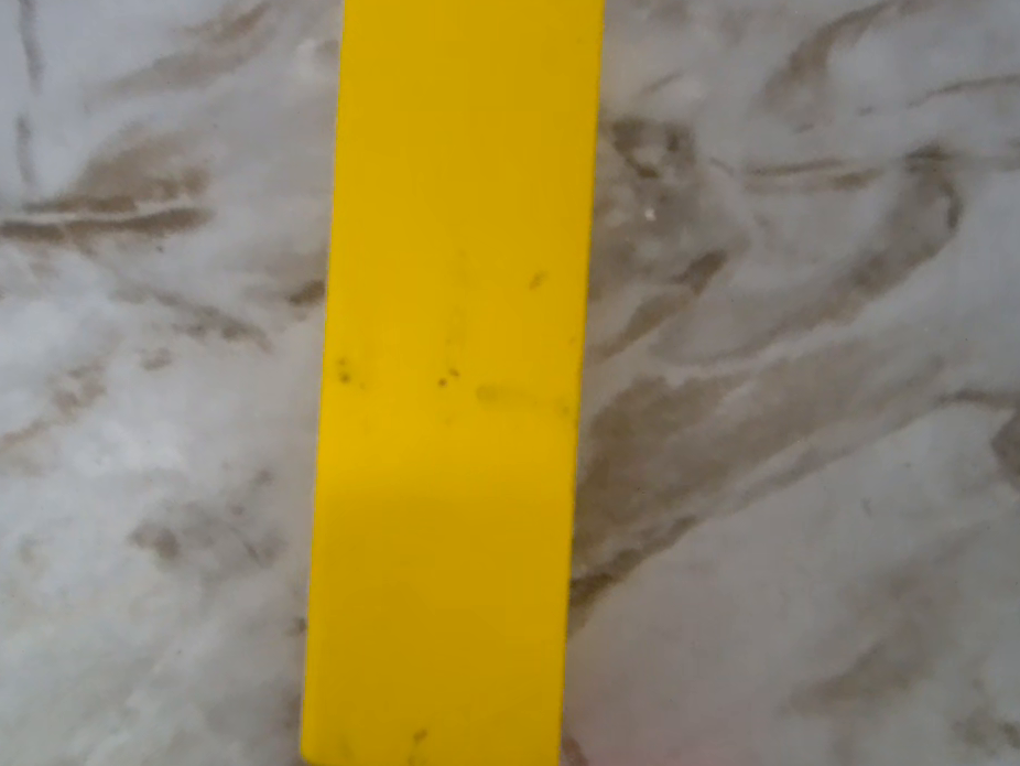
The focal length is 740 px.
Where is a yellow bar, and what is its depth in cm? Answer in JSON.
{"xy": [470, 2], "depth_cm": 8.3}
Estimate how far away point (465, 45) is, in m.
0.083
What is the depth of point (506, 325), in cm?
8.4
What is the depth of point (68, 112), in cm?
10.0
